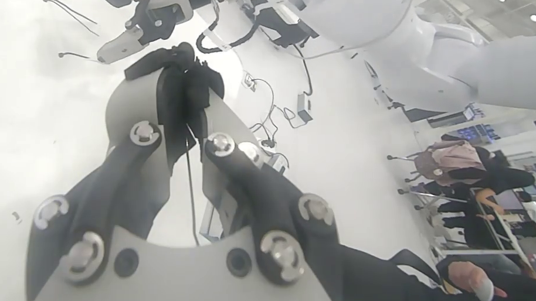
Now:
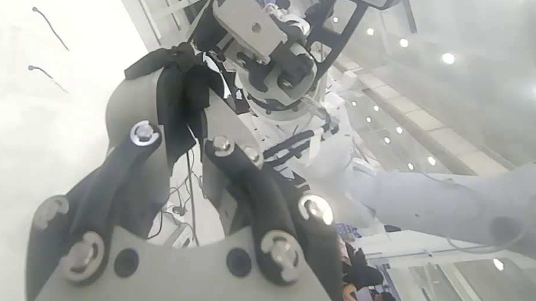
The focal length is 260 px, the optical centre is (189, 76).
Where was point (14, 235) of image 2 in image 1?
hidden
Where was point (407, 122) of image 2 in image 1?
out of view
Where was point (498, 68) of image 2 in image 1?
out of view
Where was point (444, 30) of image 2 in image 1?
out of view
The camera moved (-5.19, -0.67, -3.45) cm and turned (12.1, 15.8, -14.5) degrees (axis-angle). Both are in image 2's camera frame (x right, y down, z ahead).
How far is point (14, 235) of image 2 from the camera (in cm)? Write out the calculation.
In image 1: hidden, so can't triangulate
Estimated depth ≈ 25.9 cm
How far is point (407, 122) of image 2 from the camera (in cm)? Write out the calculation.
In image 1: out of view, so can't triangulate
Estimated depth ≈ 549.4 cm
